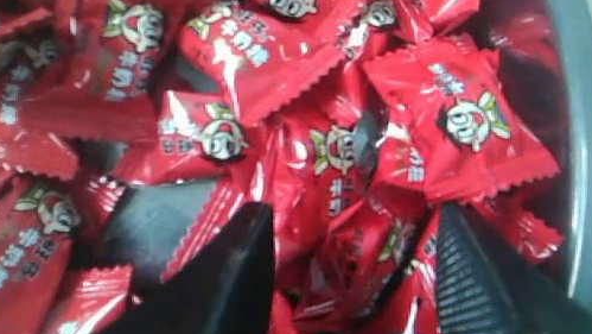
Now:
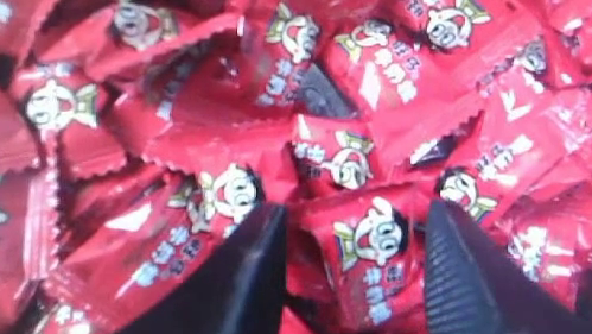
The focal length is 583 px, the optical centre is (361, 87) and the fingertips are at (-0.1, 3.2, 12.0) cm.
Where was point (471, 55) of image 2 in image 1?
[323, 20]
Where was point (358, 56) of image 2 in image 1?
[207, 33]
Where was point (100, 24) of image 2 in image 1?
out of view
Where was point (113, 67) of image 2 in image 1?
out of view
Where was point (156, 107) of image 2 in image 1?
out of view
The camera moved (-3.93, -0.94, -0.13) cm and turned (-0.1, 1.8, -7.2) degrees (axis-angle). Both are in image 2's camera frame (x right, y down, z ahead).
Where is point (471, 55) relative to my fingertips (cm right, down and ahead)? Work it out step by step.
Same point in image 1: (323, 20)
Lens distortion: small
With the camera's turn undone = (323, 20) rotated by (0.1, -1.8, 7.2) degrees = (313, 13)
Shift in x = 313 - 471 = -158 px
Pixels from centre = 313 - 361 = -48 px
Depth = (focal length * move right - pixels from centre * move ahead) / shift = (583 * (-3.93) - (-48) * (-0.13)) / (-158) = (-2291.19 - 6.24) / (-158) = -2297.43 / (-158) = 14.5 cm
Right of the camera = (x - centre x) * depth / focal length = (471 - 361) * 14.5 / 583 = 2.7 cm
Down from the camera = (y - centre y) * depth / focal length = (55 - 87) * 14.5 / 583 = -0.8 cm
From the fingertips = (right, down, depth) - fingertips = (2.7, -0.8, 14.5) - (-0.1, 3.2, 12.0) = (2.8, -4.0, 2.5) cm
Between the fingers? no
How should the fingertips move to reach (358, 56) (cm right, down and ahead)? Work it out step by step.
Same point in image 1: (207, 33)
Lens distortion: small
With the camera's turn undone = (207, 33) rotated by (0.1, -1.8, 7.2) degrees = (195, 11)
Shift in x = 195 - 358 = -163 px
Pixels from centre = 195 - 361 = -166 px
Depth = (focal length * move right - pixels from centre * move ahead) / shift = (583 * (-3.93) - (-166) * (-0.13)) / (-163) = (-2291.19 - 21.58) / (-163) = -2312.77 / (-163) = 14.2 cm
Right of the camera = (x - centre x) * depth / focal length = (358 - 361) * 14.2 / 583 = -0.1 cm
Down from the camera = (y - centre y) * depth / focal length = (56 - 87) * 14.2 / 583 = -0.8 cm
From the fingertips = (right, down, depth) - fingertips = (-0.1, -0.8, 14.2) - (-0.1, 3.2, 12.0) = (0.0, -4.0, 2.2) cm
Between the fingers? no
